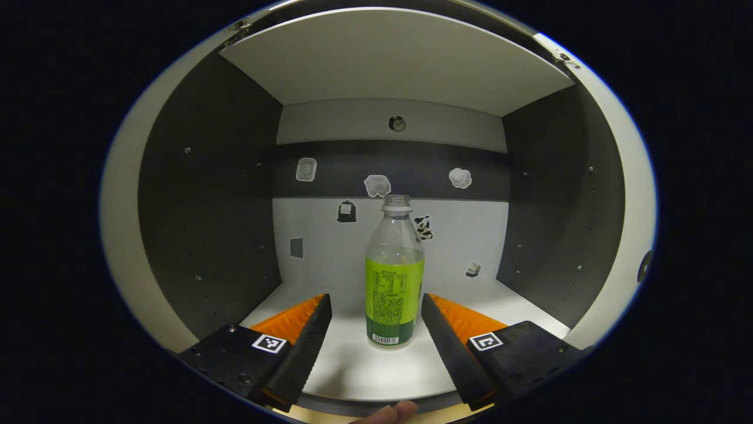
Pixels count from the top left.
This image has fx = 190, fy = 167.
1. Is the bottle's width under 3 cm?
no
2. How far does the camera sit from the bottle? I need it in centimeters.
16.5
